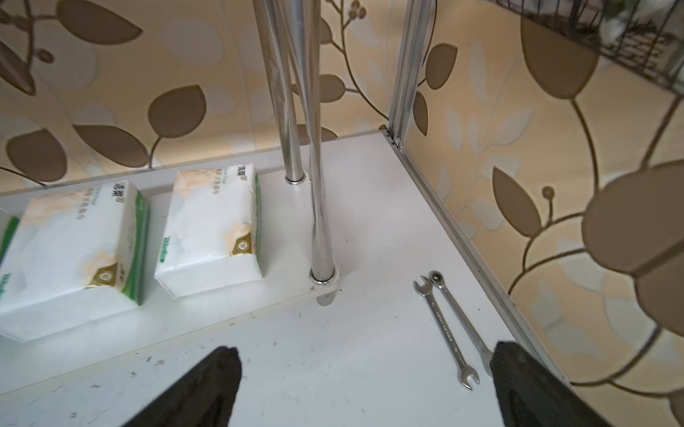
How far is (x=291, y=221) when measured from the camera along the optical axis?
0.37 meters

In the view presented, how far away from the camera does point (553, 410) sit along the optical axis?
6.2cm

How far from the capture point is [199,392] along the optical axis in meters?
0.08

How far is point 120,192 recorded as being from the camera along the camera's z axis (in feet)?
1.05

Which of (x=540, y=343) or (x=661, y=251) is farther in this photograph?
(x=540, y=343)

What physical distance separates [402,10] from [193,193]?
459mm

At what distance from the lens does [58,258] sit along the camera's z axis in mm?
267

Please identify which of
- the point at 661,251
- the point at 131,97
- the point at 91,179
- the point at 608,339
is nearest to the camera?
the point at 661,251

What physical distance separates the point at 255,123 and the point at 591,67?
500 millimetres

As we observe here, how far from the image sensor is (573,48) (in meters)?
0.25

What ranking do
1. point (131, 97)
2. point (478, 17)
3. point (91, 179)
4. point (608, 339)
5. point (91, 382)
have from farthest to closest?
1. point (91, 179)
2. point (131, 97)
3. point (478, 17)
4. point (91, 382)
5. point (608, 339)

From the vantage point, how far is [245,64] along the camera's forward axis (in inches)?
17.91

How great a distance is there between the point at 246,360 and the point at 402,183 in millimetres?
378

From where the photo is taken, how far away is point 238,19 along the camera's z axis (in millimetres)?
413

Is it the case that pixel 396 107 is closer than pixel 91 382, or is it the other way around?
pixel 91 382

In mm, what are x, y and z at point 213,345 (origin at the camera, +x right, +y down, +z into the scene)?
(-153, 147, 331)

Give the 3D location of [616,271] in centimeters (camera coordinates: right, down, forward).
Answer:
(28.0, 5.5, 25.2)

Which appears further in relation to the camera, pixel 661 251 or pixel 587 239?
pixel 587 239

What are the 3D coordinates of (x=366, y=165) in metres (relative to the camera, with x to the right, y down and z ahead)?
(0.054, -0.094, 0.555)

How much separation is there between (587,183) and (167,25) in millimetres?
566

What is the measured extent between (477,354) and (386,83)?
1.629 ft

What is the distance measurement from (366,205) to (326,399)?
0.942 feet

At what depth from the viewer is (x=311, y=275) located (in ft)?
1.04
